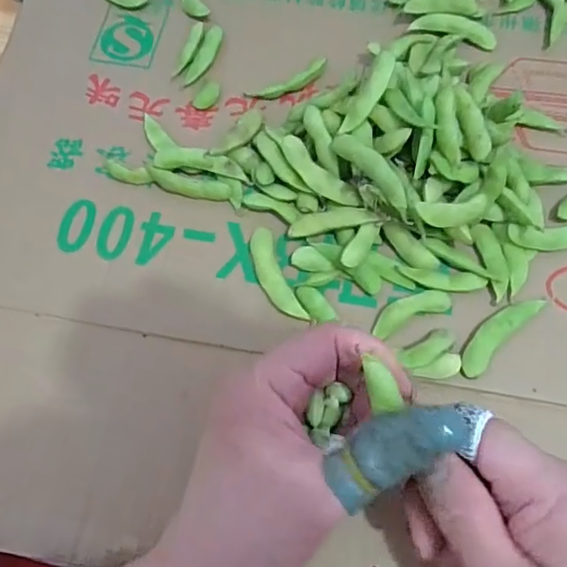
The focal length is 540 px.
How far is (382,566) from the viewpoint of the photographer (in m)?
0.25

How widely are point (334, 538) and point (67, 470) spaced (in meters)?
0.14

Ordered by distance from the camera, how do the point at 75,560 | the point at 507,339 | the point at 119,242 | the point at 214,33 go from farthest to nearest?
the point at 214,33 → the point at 119,242 → the point at 507,339 → the point at 75,560

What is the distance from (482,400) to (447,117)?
149 millimetres

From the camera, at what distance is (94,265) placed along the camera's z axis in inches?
12.27

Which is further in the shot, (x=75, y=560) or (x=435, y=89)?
(x=435, y=89)

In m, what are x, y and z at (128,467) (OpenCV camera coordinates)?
(-0.077, 0.092, 0.271)

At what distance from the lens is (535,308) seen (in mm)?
290

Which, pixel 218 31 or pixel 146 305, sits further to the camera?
pixel 218 31

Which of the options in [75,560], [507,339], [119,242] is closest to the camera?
[75,560]

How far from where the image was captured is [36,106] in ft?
1.15

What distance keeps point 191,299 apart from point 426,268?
0.13 m

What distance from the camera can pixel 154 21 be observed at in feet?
1.23

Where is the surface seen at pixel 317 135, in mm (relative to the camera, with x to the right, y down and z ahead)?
(19, -84, 305)

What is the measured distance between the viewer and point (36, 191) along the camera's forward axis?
325 millimetres

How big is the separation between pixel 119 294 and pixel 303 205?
117mm

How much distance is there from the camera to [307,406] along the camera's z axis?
233 mm

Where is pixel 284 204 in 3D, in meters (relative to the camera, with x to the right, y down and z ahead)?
(0.001, -0.046, 0.317)

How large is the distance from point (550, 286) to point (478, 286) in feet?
0.14

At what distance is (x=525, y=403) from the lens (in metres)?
0.28

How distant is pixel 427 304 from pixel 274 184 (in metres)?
0.11

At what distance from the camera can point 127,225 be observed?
1.053 ft
